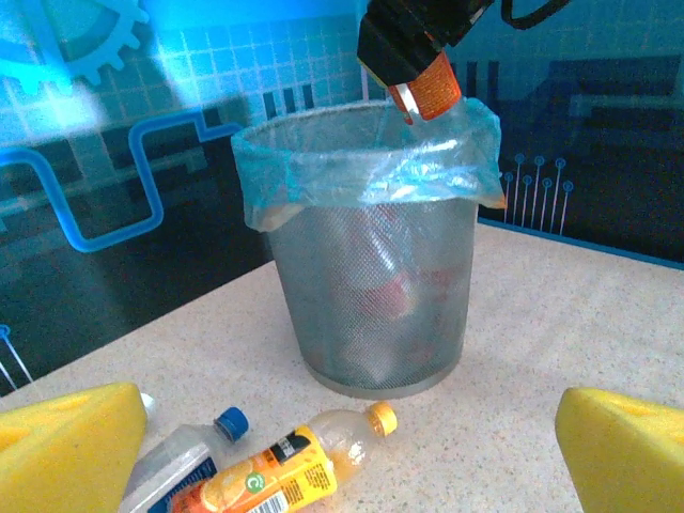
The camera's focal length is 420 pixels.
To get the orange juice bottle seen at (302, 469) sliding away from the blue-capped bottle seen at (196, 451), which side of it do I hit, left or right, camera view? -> Left.
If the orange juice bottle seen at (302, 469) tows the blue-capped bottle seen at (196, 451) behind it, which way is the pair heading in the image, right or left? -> Right.
